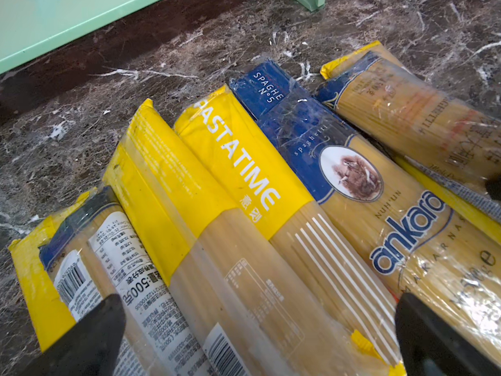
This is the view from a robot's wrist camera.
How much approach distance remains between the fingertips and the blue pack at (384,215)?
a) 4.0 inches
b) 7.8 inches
a
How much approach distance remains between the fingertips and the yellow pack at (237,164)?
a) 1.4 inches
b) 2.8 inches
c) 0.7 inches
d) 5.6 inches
d
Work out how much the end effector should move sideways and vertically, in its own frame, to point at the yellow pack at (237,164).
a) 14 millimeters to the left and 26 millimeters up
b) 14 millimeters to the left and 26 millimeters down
b
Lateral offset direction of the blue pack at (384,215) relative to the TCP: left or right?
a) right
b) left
a
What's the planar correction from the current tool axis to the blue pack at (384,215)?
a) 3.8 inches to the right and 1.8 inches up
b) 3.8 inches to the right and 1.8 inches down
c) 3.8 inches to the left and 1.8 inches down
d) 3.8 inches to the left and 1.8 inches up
b
